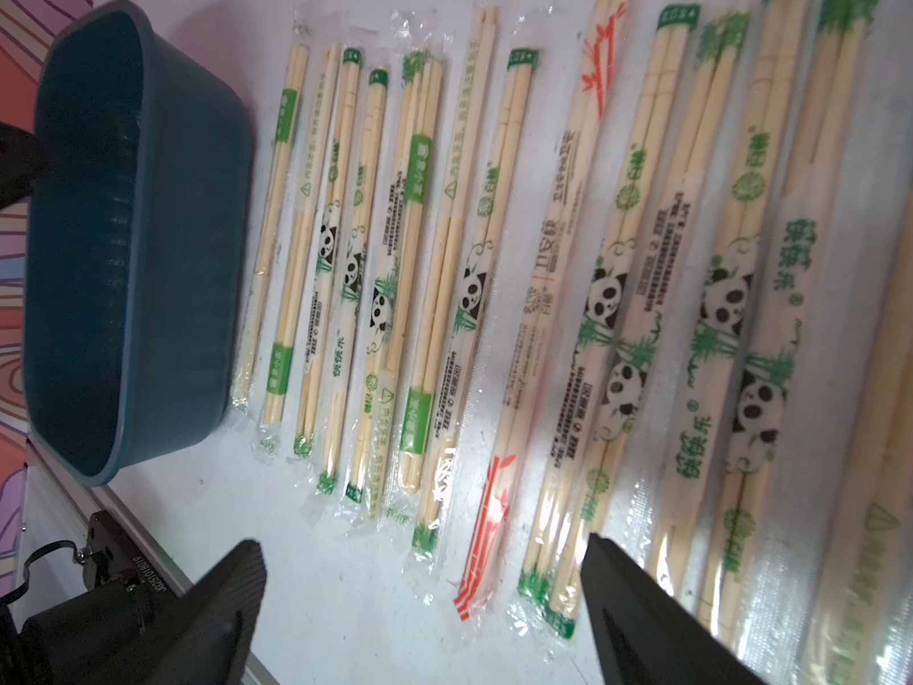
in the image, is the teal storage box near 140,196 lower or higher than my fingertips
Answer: higher
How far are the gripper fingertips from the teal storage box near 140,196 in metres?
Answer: 0.210 metres
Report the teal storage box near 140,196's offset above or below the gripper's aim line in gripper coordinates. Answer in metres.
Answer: up 0.063 metres
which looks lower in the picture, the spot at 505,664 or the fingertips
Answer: the spot at 505,664
